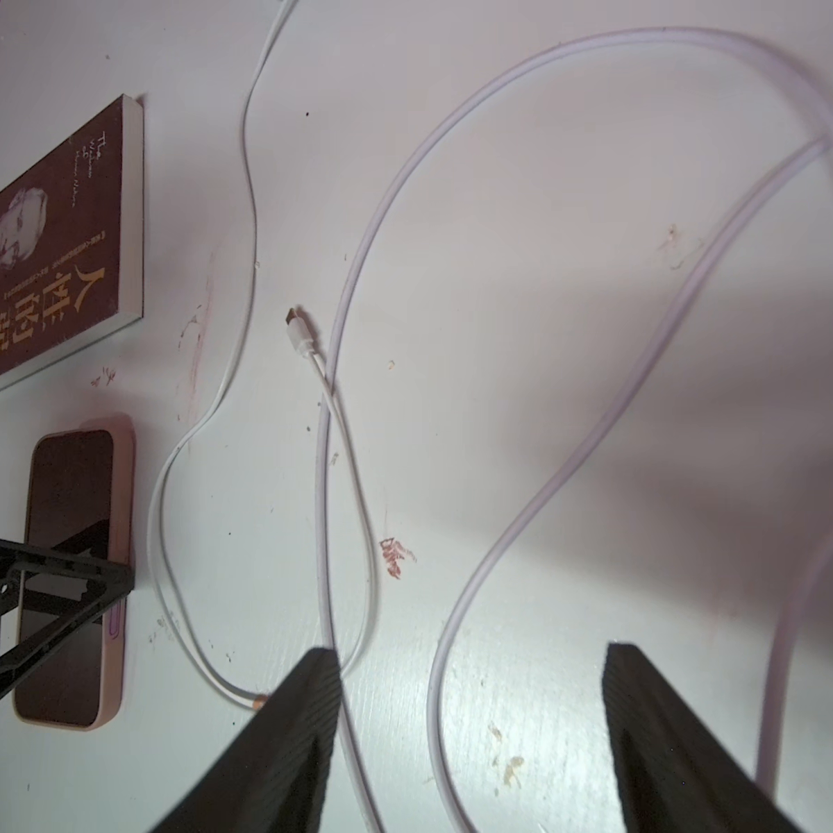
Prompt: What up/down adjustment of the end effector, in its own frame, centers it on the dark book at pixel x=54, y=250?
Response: Move 1.5 in up.

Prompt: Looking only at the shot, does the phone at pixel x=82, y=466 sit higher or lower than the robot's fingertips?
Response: The phone at pixel x=82, y=466 is higher in the shot.

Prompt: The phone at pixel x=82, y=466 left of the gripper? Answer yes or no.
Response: Yes

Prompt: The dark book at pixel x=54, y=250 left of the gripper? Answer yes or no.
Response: Yes

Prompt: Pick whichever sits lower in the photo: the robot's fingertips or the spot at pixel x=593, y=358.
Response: In the photo, the robot's fingertips appear lower than the spot at pixel x=593, y=358.

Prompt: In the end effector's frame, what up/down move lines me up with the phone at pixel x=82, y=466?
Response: The gripper should go 2.5 in down.

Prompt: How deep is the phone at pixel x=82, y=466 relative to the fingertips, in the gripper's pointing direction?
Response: Looks like 6.7 in.

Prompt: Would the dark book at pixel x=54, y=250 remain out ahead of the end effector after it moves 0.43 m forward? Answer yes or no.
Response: No

